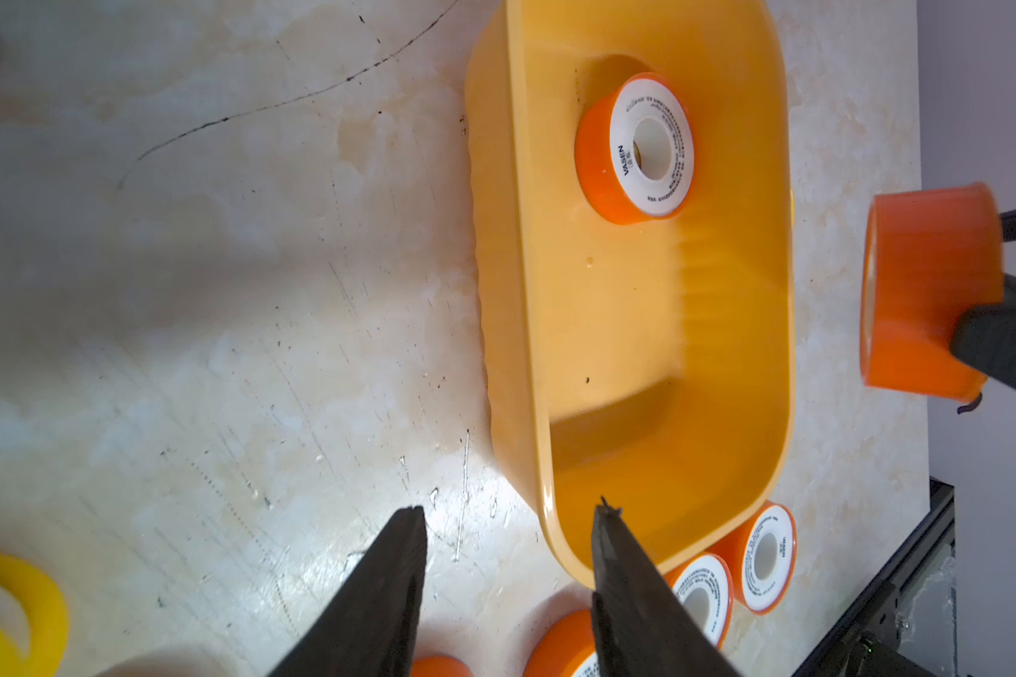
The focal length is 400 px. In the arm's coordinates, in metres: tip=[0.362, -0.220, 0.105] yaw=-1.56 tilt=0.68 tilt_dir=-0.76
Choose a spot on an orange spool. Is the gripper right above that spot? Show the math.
Orange spool: pixel (932, 267)
Going straight down, the gripper lands at: (397, 434)
Error right in the picture ~ 0.130 m
Error up in the picture ~ 0.061 m
Picture right, in the arm's axes = (cos(yaw), sin(yaw)) = (cos(-1.56), sin(-1.56)) = (0.011, -1.000)
Picture up, in the arm's axes = (-sin(yaw), cos(yaw)) = (1.000, 0.011)
Move = error right * picture right + error up * picture up = 0.130 * (0.011, -1.000) + 0.061 * (1.000, 0.011) = (0.062, -0.129) m
Target = tip + move = (0.362, -0.220) + (0.062, -0.129) = (0.424, -0.349) m
Distance to move = sqrt(0.062**2 + (-0.129)**2) = 0.143 m
Lined up (within 0.02 m)? 0.143 >= 0.02, so no
